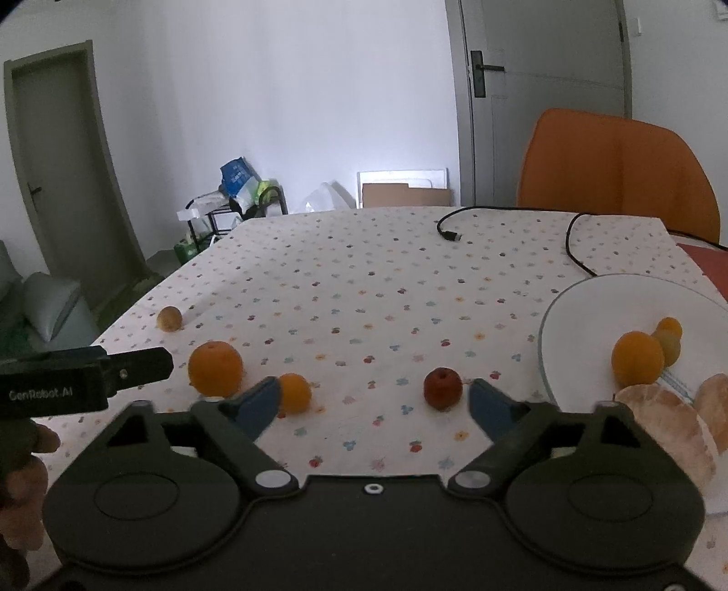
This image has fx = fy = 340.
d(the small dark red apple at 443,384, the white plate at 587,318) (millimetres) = 116
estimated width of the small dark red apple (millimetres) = 24
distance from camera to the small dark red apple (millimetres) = 190
